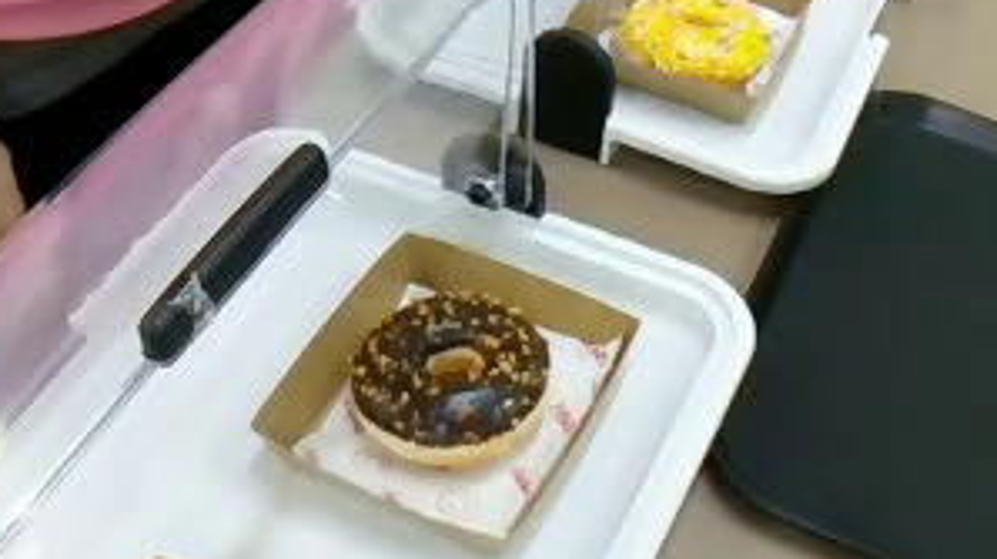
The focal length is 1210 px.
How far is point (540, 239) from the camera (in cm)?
62.1
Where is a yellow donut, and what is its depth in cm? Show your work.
Location: (684, 31)
Edges: (627, 14), (767, 49)
Apparent size = sqrt((767 - 627)^2 + (49 - 14)^2) = 144 px
Real size ≈ 8.9 cm
Depth = focal length * real size / apparent size = 1210 * 8.9 / 144 = 74.8 cm
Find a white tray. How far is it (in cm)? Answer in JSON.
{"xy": [787, 148], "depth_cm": 68.7}
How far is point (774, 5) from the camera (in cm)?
78.0
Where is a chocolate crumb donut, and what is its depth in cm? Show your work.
Location: (446, 383)
Edges: (349, 379), (547, 379)
Apparent size = 547 - 349 = 198 px
Real size ≈ 9.0 cm
Depth = focal length * real size / apparent size = 1210 * 9.0 / 198 = 55.0 cm
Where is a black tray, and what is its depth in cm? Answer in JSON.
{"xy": [975, 403], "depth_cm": 58.0}
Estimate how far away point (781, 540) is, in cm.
53.0
